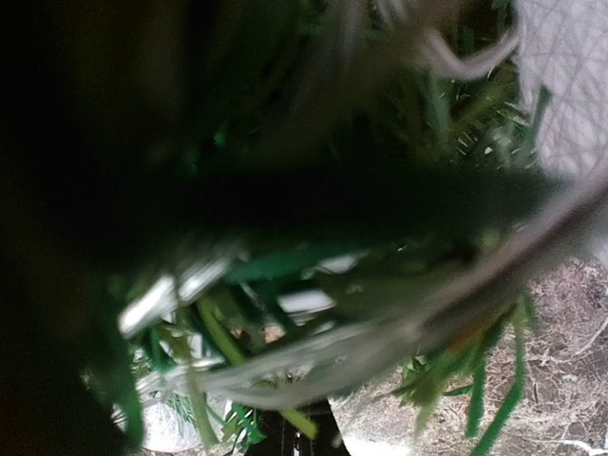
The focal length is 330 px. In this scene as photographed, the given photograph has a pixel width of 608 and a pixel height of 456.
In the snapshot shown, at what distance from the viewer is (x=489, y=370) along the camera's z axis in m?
0.186

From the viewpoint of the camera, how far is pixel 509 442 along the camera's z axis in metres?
0.167

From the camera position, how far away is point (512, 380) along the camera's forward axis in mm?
179

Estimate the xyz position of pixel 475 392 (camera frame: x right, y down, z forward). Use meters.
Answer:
(0.127, 0.115, 0.185)

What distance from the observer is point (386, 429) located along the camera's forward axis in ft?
0.642

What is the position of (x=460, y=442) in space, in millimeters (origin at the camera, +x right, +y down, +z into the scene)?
(119, 154, 179)

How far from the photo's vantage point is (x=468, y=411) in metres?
0.183

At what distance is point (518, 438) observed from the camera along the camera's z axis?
0.544 feet

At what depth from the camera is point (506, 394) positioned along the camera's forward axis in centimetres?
17.8

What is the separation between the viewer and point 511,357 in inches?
7.20

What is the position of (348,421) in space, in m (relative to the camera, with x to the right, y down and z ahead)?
(0.038, 0.138, 0.204)

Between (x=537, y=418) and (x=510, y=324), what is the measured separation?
8.1cm

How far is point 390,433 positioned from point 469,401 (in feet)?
0.199

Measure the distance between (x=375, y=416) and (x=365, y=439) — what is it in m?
0.020

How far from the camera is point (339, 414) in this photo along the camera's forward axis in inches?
8.13
